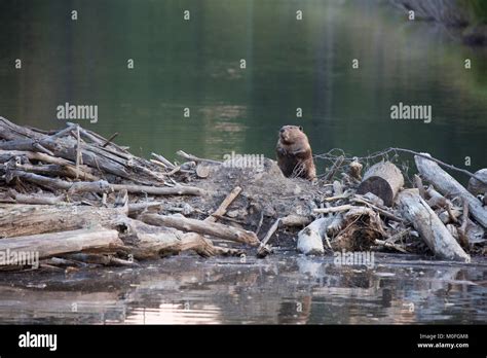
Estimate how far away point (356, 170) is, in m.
18.02
